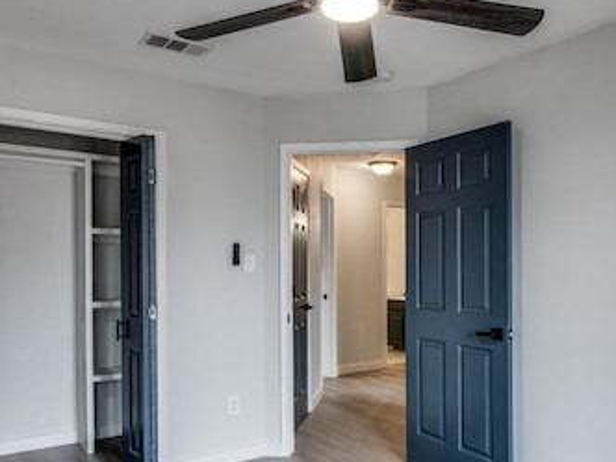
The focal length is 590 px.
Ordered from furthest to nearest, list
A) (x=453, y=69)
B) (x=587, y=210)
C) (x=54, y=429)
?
(x=54, y=429) > (x=453, y=69) > (x=587, y=210)

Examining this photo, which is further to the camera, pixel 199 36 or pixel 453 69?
pixel 453 69

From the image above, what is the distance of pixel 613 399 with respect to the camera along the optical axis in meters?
2.77

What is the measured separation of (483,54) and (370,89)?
2.75 feet

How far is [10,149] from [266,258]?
1836 mm

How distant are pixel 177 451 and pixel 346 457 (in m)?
1.12

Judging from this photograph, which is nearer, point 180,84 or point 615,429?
point 615,429

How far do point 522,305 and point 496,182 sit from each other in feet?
2.29

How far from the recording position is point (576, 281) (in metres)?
2.98

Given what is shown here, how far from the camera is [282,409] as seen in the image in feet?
13.0

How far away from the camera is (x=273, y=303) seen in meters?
4.01

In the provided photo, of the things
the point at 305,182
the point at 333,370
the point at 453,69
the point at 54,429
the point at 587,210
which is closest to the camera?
the point at 587,210

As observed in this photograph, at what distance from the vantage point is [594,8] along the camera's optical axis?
107 inches

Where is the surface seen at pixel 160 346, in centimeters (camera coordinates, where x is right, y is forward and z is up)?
(-89, 358, -70)

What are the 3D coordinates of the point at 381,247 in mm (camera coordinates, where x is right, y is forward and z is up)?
(929, 7436, -221)

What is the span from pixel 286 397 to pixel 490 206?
1.86 meters

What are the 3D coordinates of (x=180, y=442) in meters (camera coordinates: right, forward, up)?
(-0.79, 3.66, -1.33)

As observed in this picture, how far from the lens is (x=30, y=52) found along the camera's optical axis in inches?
129

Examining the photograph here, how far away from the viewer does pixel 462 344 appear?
3370mm

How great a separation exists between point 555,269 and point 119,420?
3.33 meters

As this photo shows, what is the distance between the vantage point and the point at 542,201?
317cm

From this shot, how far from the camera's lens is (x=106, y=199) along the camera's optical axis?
14.7ft

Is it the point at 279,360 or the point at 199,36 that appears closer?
the point at 199,36
